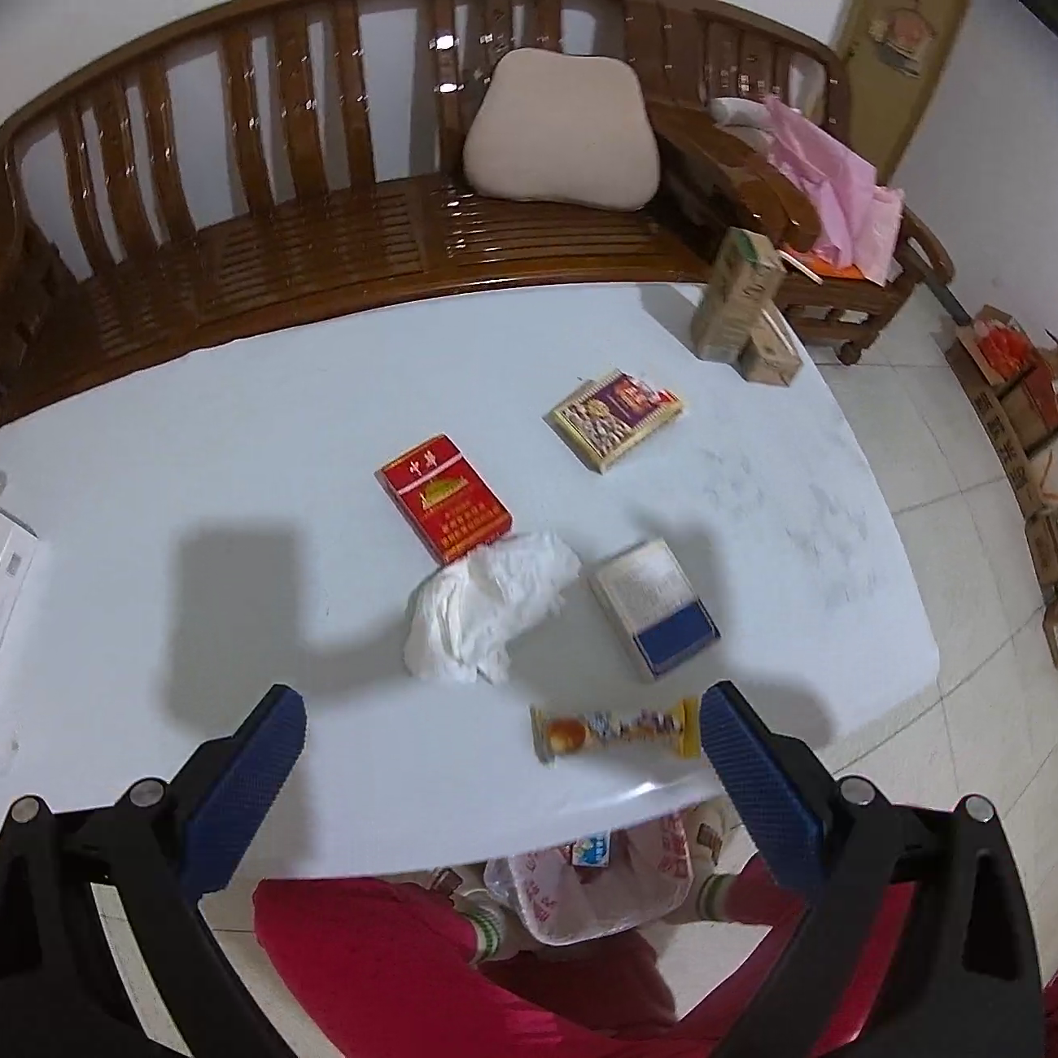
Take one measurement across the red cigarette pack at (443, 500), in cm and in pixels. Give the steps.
Physical size: about 5.9 cm
Edge pixels: (410, 524), (480, 475)
Size in pixels = sqrt((480 - 410)^2 + (524 - 475)^2) = 85 px
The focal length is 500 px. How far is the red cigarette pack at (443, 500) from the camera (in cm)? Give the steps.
Distance = focal length * physical size / size in pixels = 500 * 5.9 / 85 = 34.7 cm
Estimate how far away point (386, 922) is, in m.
0.352
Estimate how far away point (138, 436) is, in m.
0.373
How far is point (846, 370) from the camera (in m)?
1.149
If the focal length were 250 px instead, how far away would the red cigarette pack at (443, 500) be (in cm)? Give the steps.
Distance = focal length * physical size / size in pixels = 250 * 5.9 / 85 = 17.4 cm
